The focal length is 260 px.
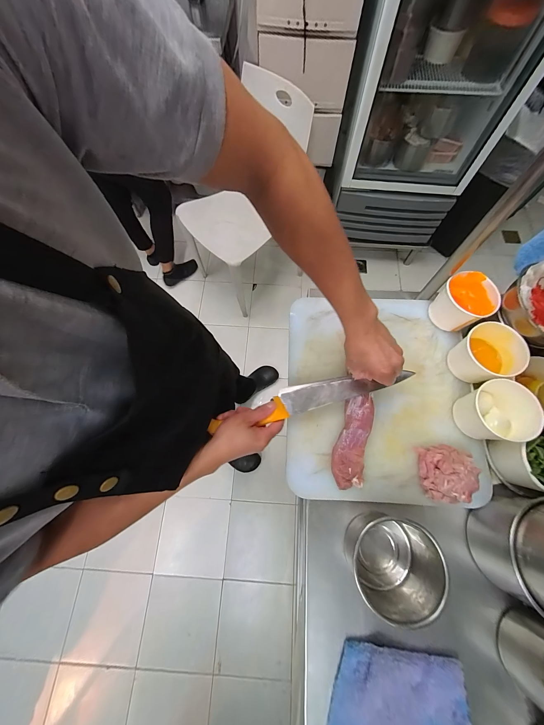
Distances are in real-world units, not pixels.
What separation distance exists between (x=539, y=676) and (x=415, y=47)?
1537 mm

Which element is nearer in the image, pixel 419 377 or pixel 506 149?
pixel 419 377

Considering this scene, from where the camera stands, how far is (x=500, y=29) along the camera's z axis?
0.883 m

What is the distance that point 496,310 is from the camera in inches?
18.56

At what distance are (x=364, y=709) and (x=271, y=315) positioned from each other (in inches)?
54.33

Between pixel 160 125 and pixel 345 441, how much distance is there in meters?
0.438

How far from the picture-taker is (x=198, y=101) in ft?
0.587

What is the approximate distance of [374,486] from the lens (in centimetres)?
43.9

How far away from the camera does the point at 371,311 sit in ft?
1.175

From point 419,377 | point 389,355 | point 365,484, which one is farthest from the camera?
point 419,377

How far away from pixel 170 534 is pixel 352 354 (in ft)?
4.518

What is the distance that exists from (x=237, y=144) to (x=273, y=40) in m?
1.168

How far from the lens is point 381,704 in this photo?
13.80 inches

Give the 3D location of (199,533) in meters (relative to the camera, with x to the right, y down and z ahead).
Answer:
(-0.355, 0.833, 1.278)

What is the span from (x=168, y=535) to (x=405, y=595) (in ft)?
4.130

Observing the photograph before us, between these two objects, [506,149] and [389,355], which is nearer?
[389,355]

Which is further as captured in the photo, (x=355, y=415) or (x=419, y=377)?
(x=419, y=377)

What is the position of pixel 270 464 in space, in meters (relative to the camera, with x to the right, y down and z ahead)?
(-0.009, 0.482, 1.243)

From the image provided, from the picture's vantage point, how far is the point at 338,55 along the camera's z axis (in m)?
0.918

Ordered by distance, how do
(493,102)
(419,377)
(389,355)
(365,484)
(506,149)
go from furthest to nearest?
(506,149) → (493,102) → (419,377) → (365,484) → (389,355)

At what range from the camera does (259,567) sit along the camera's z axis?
3.506ft

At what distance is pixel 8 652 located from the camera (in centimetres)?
102.3

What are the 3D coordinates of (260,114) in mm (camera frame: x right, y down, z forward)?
(-10, -213, 225)
